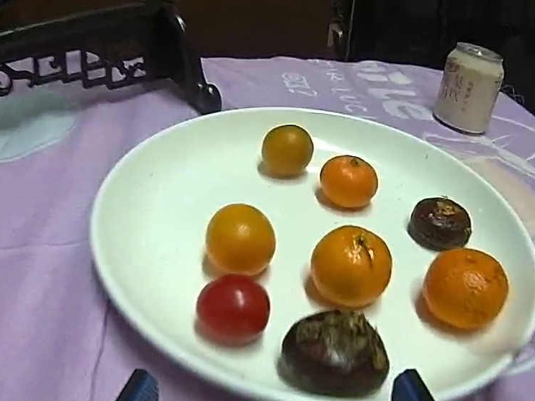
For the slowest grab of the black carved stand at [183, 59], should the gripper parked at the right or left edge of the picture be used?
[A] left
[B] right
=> B
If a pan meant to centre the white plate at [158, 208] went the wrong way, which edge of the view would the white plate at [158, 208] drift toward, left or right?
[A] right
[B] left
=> B
